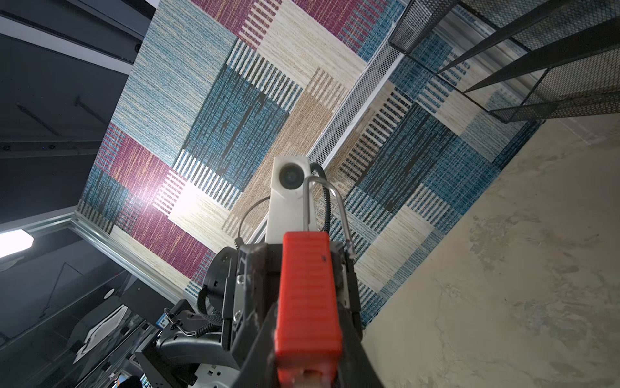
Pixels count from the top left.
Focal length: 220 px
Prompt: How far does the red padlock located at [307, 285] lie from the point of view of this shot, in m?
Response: about 0.08 m

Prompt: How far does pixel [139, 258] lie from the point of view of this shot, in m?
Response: about 0.72 m

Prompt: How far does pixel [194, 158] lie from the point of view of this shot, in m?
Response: about 0.64 m

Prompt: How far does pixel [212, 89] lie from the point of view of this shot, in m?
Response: about 0.60 m

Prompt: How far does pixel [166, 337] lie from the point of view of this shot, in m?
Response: about 0.33 m

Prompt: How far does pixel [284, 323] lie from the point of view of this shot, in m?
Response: about 0.07 m

